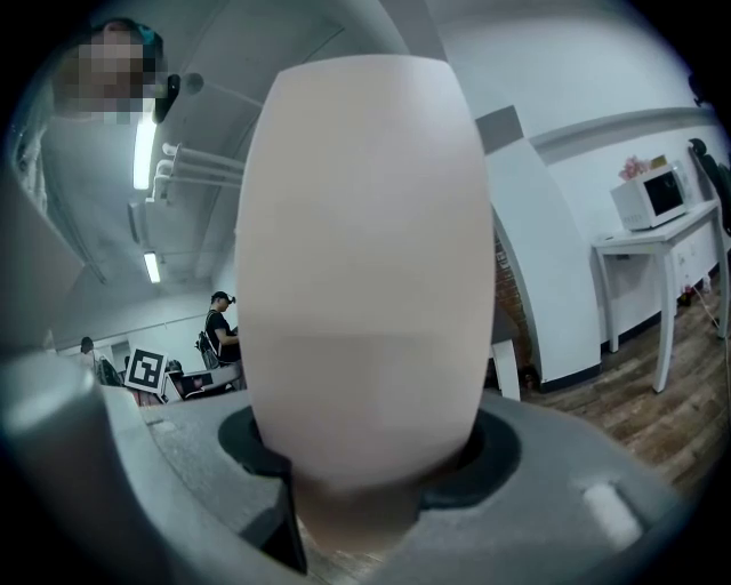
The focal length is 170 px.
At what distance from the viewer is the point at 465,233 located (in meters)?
0.048

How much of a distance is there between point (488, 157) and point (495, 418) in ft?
4.129

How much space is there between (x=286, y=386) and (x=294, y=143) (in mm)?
83

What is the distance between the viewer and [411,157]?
1.83 inches

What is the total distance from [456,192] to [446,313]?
0.039 m

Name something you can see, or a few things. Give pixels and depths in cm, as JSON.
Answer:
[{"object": "box", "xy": [367, 264], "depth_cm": 4.8}]

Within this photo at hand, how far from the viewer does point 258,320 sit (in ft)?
0.161

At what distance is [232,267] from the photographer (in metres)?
2.809

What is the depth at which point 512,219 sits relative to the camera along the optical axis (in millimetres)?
735

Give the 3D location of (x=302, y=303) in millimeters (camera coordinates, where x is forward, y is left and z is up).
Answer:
(49, 19, -3)

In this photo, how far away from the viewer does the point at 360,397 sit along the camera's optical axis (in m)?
0.051

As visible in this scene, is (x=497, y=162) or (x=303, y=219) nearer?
(x=303, y=219)

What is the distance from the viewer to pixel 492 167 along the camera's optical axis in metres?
0.725

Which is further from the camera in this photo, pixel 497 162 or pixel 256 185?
pixel 497 162

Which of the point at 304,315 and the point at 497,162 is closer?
the point at 304,315

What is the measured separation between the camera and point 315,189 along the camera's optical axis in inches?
1.83

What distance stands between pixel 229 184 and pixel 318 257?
2647mm

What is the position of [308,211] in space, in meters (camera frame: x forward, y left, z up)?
(0.047, 0.017, 0.024)
